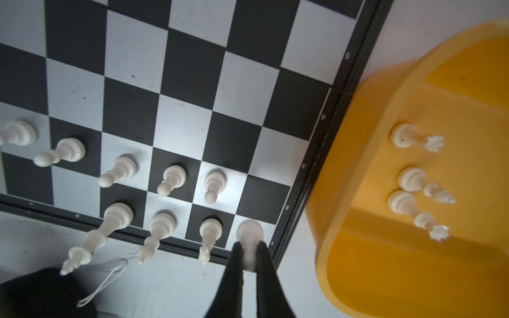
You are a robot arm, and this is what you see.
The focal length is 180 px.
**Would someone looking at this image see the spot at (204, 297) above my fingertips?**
no

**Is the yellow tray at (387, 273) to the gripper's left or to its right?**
right

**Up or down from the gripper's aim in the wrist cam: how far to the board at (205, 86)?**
up by 0.070 meters

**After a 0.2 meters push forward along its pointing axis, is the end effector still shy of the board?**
no

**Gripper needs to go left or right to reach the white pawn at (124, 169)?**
left

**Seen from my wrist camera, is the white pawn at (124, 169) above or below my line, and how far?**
up by 0.020 meters

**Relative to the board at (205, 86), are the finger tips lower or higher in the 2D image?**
lower

